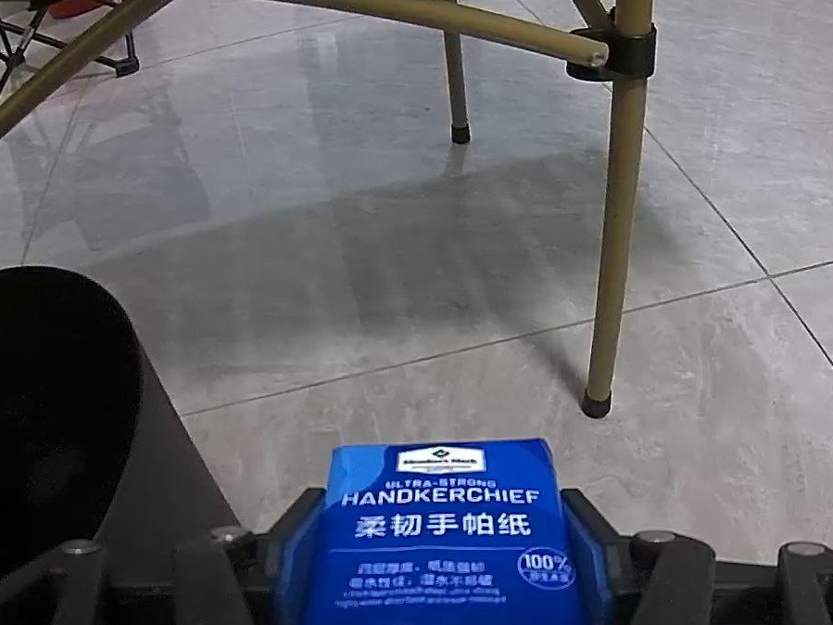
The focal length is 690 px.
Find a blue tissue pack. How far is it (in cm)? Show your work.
Pixel: (444, 574)
Edge pixels: (310, 567), (572, 564)
Apparent size = √((572 − 310)² + (567 − 564)²) = 262 px
Physical size ≈ 4.1 cm
Distance = focal length × physical size / apparent size = 690 × 4.1 / 262 = 10.8 cm
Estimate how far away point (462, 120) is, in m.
0.790
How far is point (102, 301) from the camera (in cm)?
27.4
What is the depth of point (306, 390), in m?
0.574
